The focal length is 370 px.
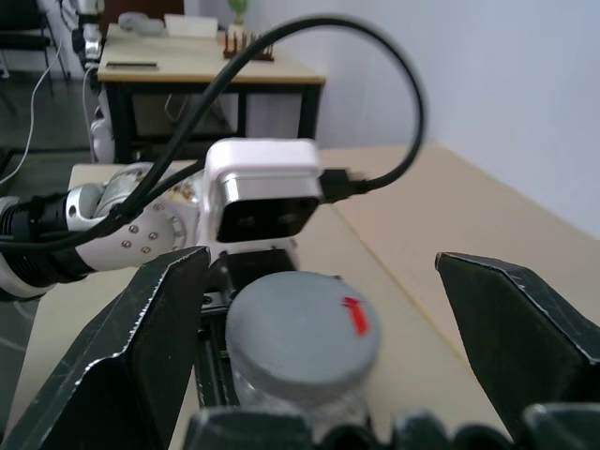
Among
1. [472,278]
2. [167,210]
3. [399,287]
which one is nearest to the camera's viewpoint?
[472,278]

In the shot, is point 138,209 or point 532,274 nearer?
point 532,274

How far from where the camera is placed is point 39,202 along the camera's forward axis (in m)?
0.252

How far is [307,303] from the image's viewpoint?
0.419 ft

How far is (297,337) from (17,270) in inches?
9.32

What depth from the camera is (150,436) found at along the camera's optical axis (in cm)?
6.4

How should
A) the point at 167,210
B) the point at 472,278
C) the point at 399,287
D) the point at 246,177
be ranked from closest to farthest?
the point at 472,278
the point at 246,177
the point at 167,210
the point at 399,287

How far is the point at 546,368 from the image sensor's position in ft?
0.209

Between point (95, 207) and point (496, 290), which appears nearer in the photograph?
point (496, 290)

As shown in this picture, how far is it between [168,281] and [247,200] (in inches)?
2.98

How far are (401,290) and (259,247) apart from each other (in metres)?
0.315

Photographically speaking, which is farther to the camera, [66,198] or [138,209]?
[66,198]

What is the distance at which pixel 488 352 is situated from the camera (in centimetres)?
7.9

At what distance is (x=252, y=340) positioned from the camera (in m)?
0.115

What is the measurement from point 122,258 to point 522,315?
0.812 feet

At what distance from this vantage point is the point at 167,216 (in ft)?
0.808

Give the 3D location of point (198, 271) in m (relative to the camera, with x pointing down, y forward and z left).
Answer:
(0.011, 0.090, 0.023)

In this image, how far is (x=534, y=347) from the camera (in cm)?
6.6

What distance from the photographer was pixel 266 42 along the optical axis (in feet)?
0.518

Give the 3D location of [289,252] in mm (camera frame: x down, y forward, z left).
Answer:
(14, 187, 3)

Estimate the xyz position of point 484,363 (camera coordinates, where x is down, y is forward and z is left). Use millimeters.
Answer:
(31, 81, -42)

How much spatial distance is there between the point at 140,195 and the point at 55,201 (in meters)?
0.132
